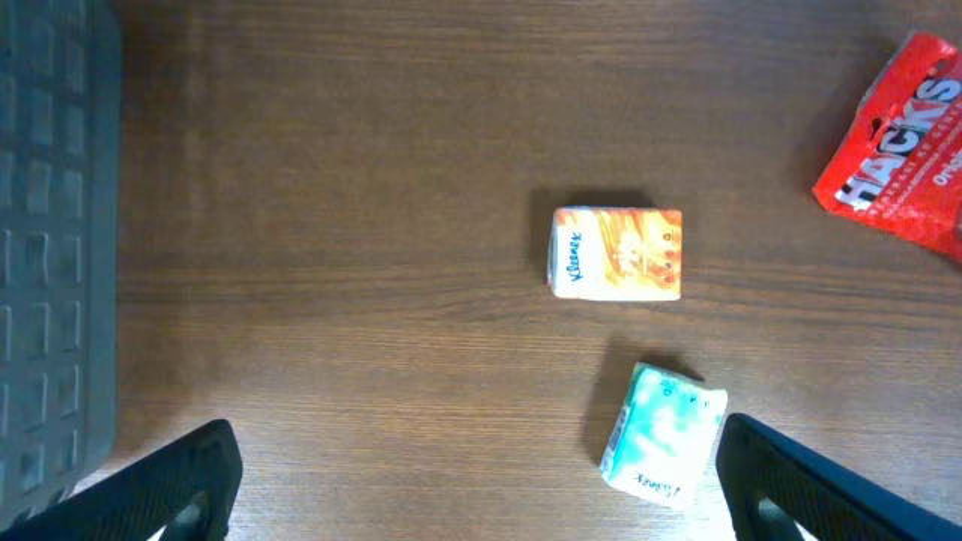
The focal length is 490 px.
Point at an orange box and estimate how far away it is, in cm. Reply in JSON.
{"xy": [617, 245], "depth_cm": 29.0}
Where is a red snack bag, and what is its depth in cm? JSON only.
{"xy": [890, 182], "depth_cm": 29.1}
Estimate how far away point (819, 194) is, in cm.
30.7
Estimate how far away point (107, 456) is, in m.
0.306
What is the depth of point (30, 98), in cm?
23.9
